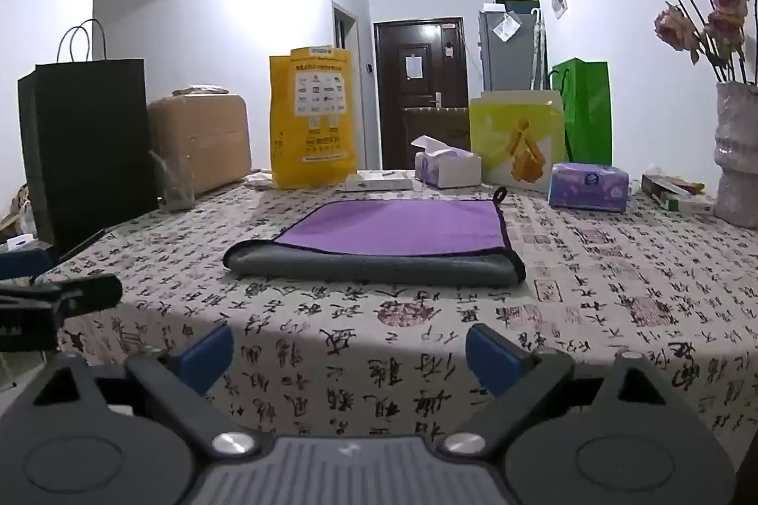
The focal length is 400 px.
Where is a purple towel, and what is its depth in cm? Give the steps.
Position in the image: (351, 227)
Opposite edges: (289, 227), (504, 227)
Span in the image = 504 - 289 = 215 px
Actual span ≈ 29.5 cm
Depth = focal length × actual span / span in the image = 400 × 29.5 / 215 = 54.9 cm
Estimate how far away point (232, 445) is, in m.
0.053
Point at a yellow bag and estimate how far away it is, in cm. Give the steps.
Position in the image: (313, 152)
Opposite edges: (270, 119), (352, 115)
Span in the image = √((352 - 270)² + (119 - 115)²) = 82 px
Actual span ≈ 18.9 cm
Depth = focal length × actual span / span in the image = 400 × 18.9 / 82 = 92.2 cm
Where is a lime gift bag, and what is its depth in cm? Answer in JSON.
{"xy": [516, 129], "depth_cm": 71.8}
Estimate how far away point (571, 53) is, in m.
2.023
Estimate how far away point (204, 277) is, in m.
0.402
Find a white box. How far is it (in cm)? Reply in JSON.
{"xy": [442, 165], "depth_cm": 75.8}
